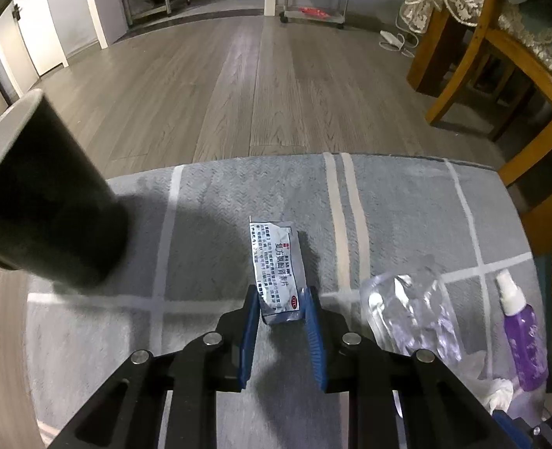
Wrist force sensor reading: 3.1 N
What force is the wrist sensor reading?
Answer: 3.1 N
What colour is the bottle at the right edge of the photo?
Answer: The bottle is purple with a white top.
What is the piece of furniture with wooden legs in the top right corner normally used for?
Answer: It looks like a chair, which is normally used for sitting on.
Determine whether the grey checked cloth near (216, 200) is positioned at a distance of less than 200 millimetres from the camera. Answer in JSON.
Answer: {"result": true}
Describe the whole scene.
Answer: A dark two-fingered gripper is reaching over a table covered with a grey cloth with pale stripes, towards a small white and silver printed packet. A large dark rounded object is on the left, and a clear plastic item and a purple bottle are on the right. Beyond the table there is a wood-look floor and part of a wooden chair.
